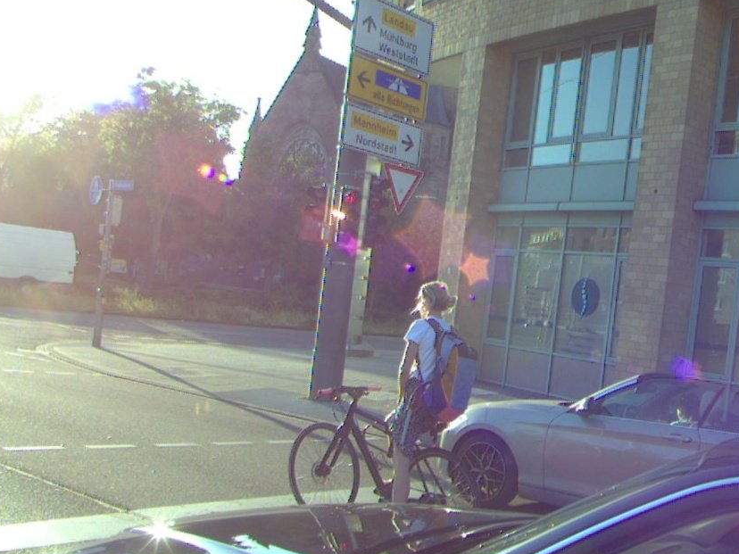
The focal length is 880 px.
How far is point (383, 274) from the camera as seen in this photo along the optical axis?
77.9 meters

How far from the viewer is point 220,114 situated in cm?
7167

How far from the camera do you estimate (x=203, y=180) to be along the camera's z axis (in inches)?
2503

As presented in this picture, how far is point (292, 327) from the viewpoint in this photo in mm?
37559

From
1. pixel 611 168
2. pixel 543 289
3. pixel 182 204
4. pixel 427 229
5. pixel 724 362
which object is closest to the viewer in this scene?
pixel 724 362

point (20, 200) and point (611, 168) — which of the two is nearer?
point (611, 168)

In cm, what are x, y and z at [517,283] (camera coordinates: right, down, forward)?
(305, 11, 1792)

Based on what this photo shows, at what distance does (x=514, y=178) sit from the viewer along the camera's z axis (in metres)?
18.4

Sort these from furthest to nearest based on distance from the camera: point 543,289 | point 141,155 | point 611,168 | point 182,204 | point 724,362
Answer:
point 182,204
point 141,155
point 543,289
point 611,168
point 724,362

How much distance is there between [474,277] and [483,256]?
477 mm

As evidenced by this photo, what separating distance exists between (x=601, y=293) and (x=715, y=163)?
314 cm

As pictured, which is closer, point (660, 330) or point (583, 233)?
point (660, 330)

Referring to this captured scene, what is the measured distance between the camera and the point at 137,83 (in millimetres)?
52081

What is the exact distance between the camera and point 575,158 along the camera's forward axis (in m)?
16.7

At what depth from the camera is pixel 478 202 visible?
18.5 m

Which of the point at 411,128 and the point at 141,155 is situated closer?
the point at 411,128

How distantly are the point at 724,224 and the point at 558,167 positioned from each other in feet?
13.6

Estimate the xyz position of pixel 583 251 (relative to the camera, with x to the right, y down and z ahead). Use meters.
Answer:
(4.78, -0.58, 19.32)

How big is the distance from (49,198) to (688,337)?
71.8m

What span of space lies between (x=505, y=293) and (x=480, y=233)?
52.1 inches

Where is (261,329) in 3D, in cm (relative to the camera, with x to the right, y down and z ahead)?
(-403, 200, 3582)

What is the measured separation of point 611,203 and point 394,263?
47628mm

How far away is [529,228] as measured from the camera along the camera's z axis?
1781 centimetres
